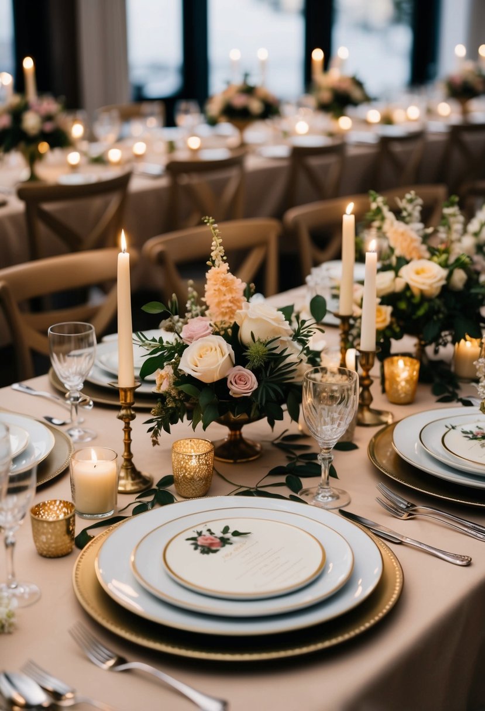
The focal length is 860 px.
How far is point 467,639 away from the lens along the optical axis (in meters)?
0.98

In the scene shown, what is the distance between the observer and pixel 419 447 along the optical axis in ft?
4.15

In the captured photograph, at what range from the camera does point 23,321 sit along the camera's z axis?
202cm

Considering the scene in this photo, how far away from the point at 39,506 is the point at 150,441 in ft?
1.10

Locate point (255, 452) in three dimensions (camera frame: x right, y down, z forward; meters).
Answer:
(0.02, 0.15, 1.31)

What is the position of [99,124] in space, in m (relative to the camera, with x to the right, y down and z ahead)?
(-0.76, -1.24, 4.60)

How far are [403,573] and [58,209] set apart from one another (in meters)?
2.71

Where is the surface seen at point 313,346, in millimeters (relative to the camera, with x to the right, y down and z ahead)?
(125, -16, 1519)

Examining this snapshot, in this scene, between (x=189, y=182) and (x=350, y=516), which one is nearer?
(x=350, y=516)

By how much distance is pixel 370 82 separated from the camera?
10.4 m

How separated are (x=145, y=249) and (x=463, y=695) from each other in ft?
5.12

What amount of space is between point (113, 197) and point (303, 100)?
2689 mm

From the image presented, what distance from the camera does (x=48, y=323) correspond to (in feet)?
6.92

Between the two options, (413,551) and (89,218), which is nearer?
(413,551)

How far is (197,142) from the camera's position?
4.50 metres

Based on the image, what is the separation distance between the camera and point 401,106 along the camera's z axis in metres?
6.24

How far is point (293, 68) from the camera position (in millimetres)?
9289

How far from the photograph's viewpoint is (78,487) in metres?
1.11

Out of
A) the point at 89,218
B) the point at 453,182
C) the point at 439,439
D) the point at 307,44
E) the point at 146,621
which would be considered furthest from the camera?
the point at 307,44

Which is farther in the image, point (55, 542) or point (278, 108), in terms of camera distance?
point (278, 108)

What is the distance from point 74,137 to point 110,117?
60 cm

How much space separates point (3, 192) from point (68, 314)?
1647 millimetres

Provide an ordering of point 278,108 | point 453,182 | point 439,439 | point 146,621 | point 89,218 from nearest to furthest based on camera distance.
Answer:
point 146,621
point 439,439
point 89,218
point 278,108
point 453,182
